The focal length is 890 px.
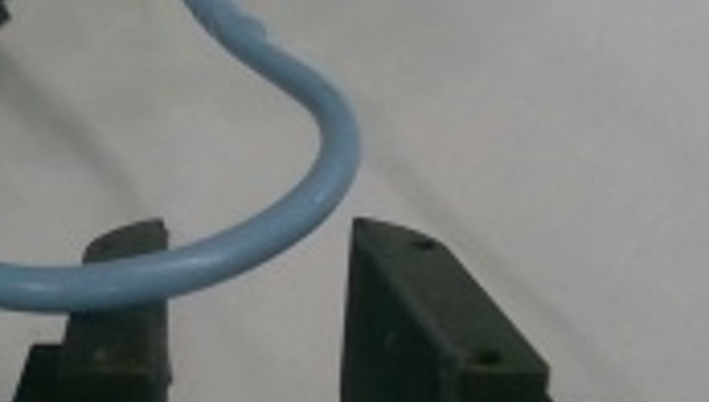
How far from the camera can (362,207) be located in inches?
7.57

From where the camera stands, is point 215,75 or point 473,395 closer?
point 473,395

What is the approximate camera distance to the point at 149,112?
7.75 inches

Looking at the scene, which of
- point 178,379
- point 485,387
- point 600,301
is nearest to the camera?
point 485,387

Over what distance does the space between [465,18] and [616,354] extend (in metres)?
0.09

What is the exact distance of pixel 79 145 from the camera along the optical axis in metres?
0.19

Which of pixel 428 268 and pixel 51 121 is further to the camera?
pixel 51 121

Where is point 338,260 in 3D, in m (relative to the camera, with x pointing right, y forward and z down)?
(-0.004, 0.185, 0.012)

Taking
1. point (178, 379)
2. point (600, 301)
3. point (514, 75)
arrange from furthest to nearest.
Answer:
point (514, 75) → point (600, 301) → point (178, 379)

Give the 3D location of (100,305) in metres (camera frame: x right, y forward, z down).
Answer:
(-0.025, 0.085, 0.010)

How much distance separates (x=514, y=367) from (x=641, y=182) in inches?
5.44

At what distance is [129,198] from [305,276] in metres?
0.04

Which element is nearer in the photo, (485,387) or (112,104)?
(485,387)

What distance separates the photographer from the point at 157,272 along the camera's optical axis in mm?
88

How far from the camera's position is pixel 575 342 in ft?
0.60

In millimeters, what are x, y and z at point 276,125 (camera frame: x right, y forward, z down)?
(-18, 200, -17)

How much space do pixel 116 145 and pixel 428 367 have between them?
129 millimetres

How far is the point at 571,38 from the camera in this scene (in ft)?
0.73

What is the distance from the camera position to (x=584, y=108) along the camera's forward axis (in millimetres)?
213

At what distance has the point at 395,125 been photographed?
20.4 centimetres

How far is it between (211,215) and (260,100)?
0.104ft

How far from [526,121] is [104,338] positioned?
0.15 m

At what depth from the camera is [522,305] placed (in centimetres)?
18.6
